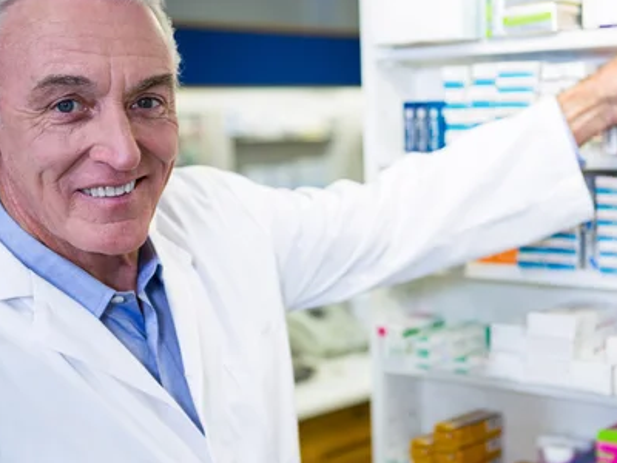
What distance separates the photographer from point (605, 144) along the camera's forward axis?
7.97ft

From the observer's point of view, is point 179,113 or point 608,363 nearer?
point 608,363

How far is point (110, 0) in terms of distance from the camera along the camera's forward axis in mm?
1857

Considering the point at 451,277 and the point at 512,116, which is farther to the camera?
the point at 451,277

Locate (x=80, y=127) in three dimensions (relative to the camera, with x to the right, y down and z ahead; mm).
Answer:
(-387, -177, 1836)

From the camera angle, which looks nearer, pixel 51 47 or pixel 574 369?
pixel 51 47

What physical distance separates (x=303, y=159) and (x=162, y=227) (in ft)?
11.2

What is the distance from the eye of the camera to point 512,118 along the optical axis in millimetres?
2371

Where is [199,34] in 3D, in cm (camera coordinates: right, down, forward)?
(-47, -85, 464)

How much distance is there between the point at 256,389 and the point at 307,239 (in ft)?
1.36

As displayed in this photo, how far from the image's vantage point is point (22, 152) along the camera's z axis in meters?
1.86

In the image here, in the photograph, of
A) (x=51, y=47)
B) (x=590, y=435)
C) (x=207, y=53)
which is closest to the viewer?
(x=51, y=47)

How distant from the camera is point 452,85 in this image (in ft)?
8.73

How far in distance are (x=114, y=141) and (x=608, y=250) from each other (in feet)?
4.04

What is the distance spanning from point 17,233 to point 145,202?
0.25m

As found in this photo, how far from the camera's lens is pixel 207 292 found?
221 centimetres

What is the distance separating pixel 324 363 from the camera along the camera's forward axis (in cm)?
533

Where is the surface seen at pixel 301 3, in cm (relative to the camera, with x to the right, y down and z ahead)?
(-4, -117, 551)

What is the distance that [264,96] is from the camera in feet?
17.5

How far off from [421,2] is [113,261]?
1076 mm

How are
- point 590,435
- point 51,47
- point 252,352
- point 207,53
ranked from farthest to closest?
point 207,53
point 590,435
point 252,352
point 51,47

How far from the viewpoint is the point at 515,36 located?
100 inches

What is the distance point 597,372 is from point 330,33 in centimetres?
327
